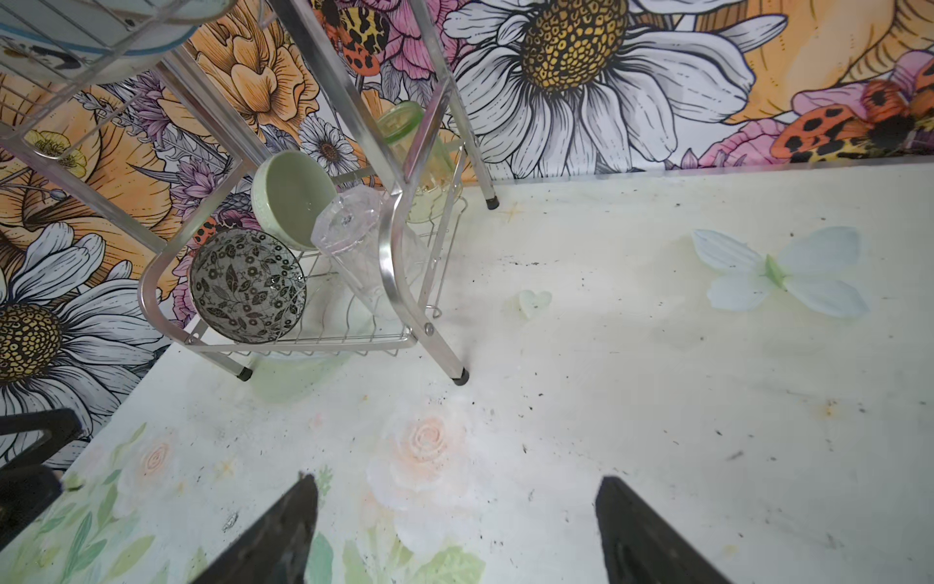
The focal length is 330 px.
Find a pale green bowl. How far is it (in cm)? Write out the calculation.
Position in the image: (293, 191)
Endpoints: (274, 236), (307, 155)
Apparent span = √((307 - 274)² + (236 - 155)²) = 87 px
True span ≈ 11.3 cm
Depth = focal length · true span / apparent span = 330 · 11.3 / 87 = 42.9 cm
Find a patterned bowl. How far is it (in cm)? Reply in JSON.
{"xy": [244, 276], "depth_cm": 38.9}
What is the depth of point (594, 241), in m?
0.339
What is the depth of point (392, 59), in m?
0.410
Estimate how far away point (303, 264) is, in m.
0.535
